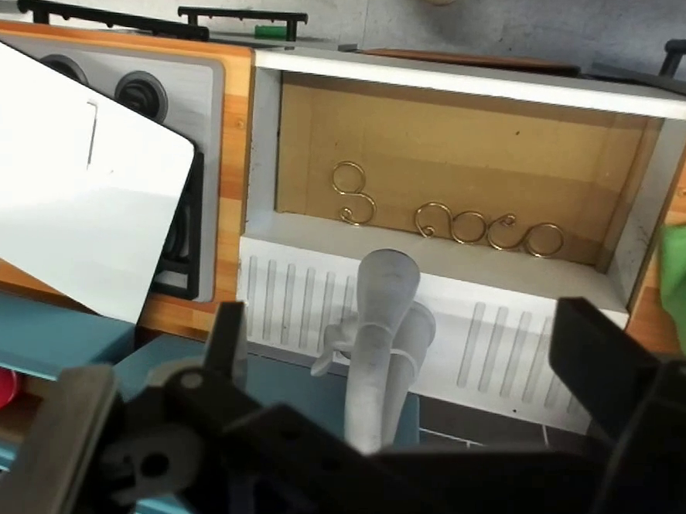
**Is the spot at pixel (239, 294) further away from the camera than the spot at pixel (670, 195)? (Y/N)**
Y.

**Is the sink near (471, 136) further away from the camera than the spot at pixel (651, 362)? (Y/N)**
Y.

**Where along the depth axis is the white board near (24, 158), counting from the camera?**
Measured from the camera, the white board near (24, 158) is 49.2 centimetres away.

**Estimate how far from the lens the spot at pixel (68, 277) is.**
Along the camera's viewing axis, the spot at pixel (68, 277) is 52.4 centimetres out.

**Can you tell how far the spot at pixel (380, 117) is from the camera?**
In this image, the depth of the spot at pixel (380, 117) is roughly 53.9 centimetres.

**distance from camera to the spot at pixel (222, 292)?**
The range from the camera to the spot at pixel (222, 292) is 54.2 centimetres.

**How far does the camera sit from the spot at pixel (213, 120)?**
In camera coordinates, the spot at pixel (213, 120) has a depth of 47.1 centimetres.

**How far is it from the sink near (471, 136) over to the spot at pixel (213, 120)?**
A straight line from the sink near (471, 136) to the spot at pixel (213, 120) would be 23.2 centimetres long.

